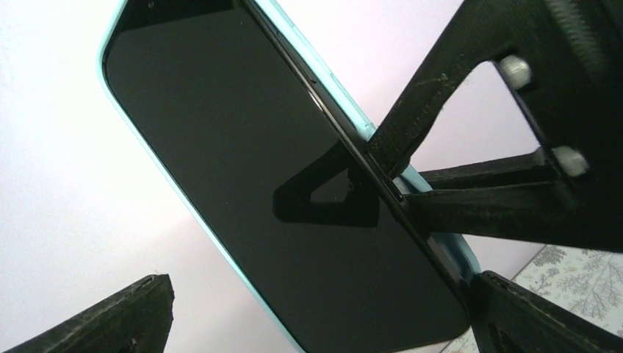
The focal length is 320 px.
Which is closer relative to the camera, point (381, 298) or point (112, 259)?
point (381, 298)

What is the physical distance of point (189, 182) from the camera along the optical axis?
0.121m

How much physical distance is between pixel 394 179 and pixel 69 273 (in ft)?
1.289

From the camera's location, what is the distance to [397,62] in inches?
17.90

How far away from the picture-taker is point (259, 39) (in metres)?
0.091

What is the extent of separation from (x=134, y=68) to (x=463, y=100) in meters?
0.493

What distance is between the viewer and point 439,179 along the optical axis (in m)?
0.107

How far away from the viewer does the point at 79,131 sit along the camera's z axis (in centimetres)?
33.0

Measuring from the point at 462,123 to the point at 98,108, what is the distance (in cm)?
49.5

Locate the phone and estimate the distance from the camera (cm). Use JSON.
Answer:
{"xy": [250, 162], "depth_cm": 10.5}

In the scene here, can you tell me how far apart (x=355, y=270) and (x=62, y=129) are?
360 mm

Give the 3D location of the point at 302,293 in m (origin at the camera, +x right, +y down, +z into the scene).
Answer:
(-0.004, 0.043, 0.116)

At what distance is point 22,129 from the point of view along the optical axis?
0.314 m

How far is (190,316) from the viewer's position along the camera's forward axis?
1.279ft

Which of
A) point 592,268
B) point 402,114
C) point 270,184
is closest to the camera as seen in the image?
point 402,114

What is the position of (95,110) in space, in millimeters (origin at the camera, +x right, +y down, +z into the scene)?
(-229, -69, 333)

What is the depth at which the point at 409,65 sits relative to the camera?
462 millimetres

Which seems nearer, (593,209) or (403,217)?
(593,209)
